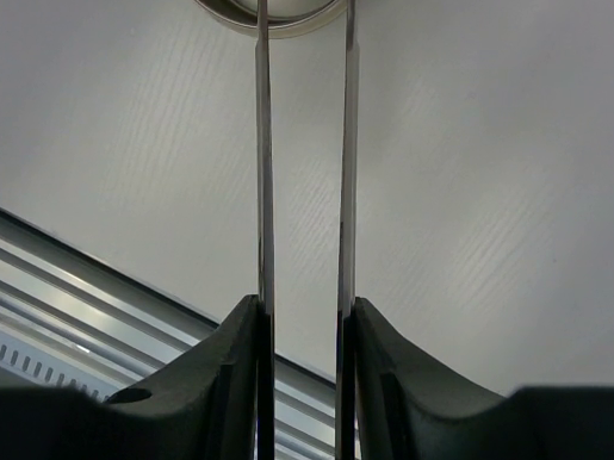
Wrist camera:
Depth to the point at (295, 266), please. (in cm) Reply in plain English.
I'd say 34.1cm.

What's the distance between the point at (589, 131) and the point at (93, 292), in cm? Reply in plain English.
37.0cm or so.

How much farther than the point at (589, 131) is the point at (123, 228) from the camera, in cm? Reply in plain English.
It's 6.2cm farther away.

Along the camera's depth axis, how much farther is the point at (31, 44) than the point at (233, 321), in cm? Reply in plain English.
It's 18.3cm deeper.

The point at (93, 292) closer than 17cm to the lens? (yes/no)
no

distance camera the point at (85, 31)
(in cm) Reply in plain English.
The point at (85, 31) sits about 29.5cm away.

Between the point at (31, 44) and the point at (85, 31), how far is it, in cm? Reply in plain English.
approx 3.9cm

